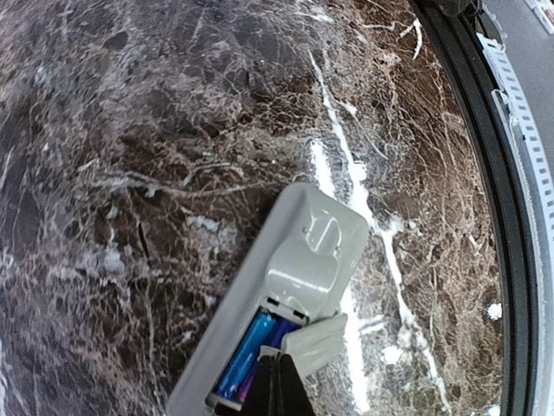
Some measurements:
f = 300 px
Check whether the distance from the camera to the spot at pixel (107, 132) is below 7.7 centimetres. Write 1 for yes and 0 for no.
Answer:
0
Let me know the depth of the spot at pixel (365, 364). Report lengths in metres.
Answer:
0.144 metres
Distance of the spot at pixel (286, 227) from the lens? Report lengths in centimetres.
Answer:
12.9 centimetres
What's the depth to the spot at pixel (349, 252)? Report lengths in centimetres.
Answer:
12.9 centimetres
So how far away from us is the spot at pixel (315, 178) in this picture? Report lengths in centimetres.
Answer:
15.7 centimetres
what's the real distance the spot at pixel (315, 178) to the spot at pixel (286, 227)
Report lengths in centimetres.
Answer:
4.0 centimetres
